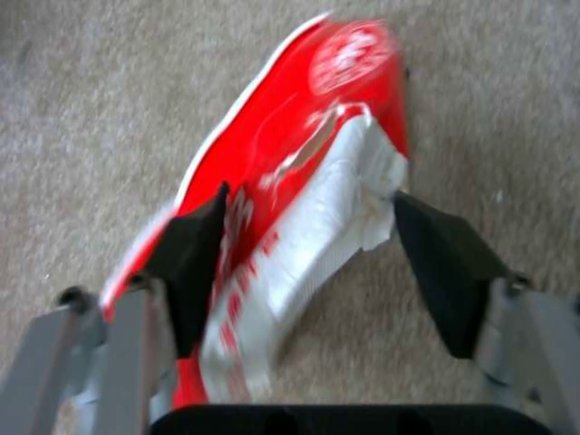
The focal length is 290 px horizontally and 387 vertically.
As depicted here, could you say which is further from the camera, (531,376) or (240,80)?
(240,80)

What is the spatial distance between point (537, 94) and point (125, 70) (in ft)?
0.801

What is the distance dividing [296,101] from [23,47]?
302 mm

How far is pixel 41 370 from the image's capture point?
61 mm

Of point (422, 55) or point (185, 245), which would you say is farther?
point (422, 55)

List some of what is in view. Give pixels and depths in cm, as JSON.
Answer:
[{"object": "red-and-white packet", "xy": [283, 199], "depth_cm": 11.9}]

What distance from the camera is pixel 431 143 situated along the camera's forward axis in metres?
0.128

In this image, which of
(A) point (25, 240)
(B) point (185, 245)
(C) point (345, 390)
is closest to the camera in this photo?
(B) point (185, 245)

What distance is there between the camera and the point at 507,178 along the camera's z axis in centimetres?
11.5

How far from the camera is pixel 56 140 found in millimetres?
224

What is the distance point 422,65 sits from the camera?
0.137 metres

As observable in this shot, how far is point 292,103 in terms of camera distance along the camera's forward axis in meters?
0.127

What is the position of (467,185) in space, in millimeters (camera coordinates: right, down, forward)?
(73, -10, 120)

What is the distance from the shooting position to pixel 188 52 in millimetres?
195

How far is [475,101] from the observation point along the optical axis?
0.412 ft

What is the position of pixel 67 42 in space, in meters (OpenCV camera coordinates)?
(-0.190, -0.113, 0.248)

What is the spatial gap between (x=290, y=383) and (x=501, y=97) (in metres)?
0.127

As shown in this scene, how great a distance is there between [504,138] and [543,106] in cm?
1.7
